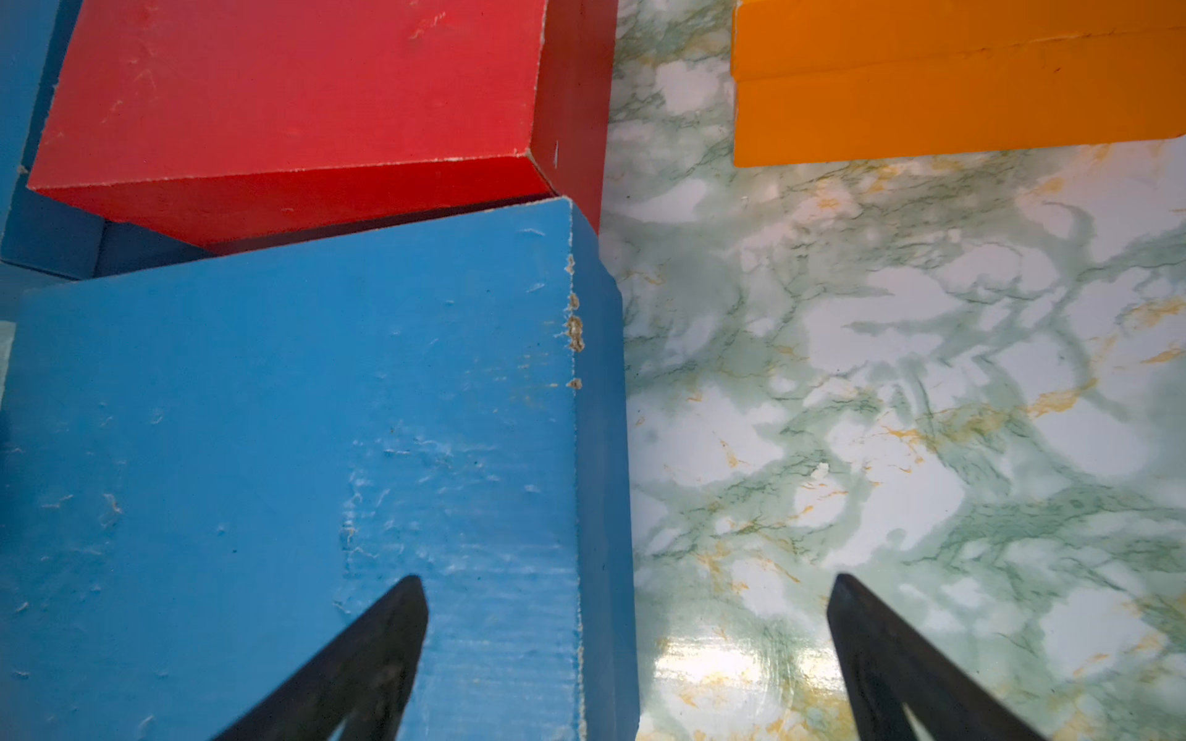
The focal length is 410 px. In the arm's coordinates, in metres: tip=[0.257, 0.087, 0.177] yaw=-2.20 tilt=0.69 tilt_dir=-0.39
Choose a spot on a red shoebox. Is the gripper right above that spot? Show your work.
Red shoebox: pixel (241, 119)
Spot straight below the gripper: (668, 510)
Gap right in the picture ≈ -0.217 m
Gap up in the picture ≈ 0.192 m
Picture right, in the arm's axes = (cos(yaw), sin(yaw)) = (cos(-2.20), sin(-2.20)) = (-0.589, -0.808)
Picture up, in the arm's axes = (-sin(yaw), cos(yaw)) = (0.808, -0.589)
Move = gap right * picture right + gap up * picture up = -0.217 * (-0.589, -0.808) + 0.192 * (0.808, -0.589) = (0.283, 0.062) m
New position = tip + move = (0.257, 0.087) + (0.283, 0.062) = (0.540, 0.149) m
Length of the move = sqrt(0.283^2 + 0.062^2) = 0.290 m
Lined up (within 0.02 m)? 0.290 >= 0.02, so no
